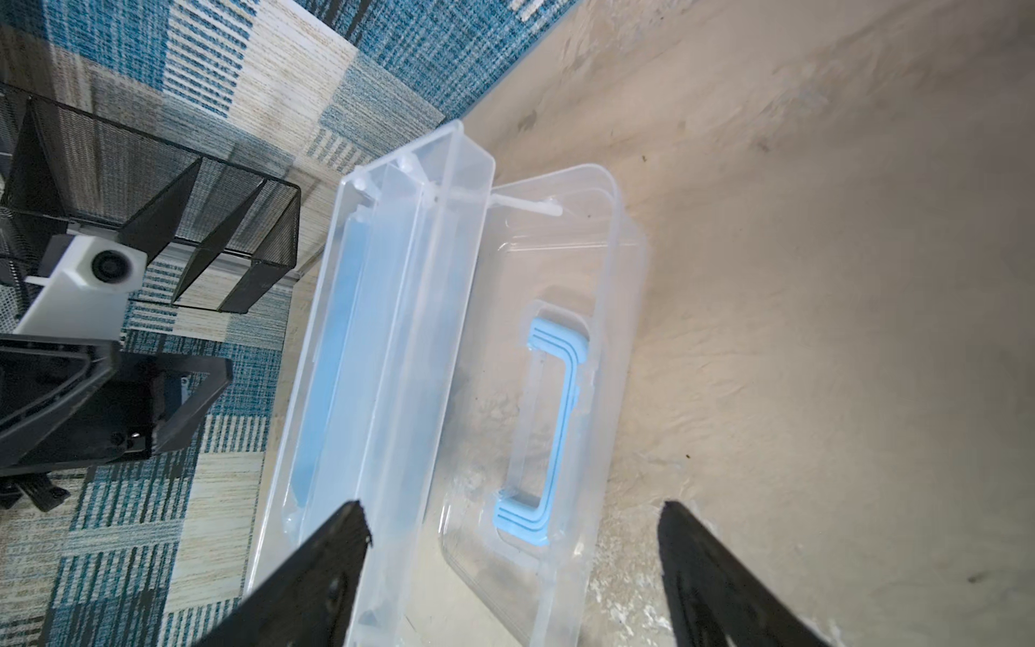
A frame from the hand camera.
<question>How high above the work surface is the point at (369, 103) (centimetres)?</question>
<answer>6.4 centimetres</answer>
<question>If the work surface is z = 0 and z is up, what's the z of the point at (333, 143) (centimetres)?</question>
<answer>7.2 centimetres</answer>
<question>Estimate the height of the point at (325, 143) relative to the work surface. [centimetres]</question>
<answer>8.0 centimetres</answer>
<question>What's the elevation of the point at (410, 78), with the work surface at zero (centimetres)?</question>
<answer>4.6 centimetres</answer>
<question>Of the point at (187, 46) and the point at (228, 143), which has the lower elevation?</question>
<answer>The point at (228, 143)</answer>
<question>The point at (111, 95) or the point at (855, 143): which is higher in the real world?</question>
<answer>The point at (111, 95)</answer>
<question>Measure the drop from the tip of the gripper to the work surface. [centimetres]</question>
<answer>11.9 centimetres</answer>
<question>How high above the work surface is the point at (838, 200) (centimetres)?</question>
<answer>0.0 centimetres</answer>
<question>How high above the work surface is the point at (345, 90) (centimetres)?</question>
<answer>9.1 centimetres</answer>
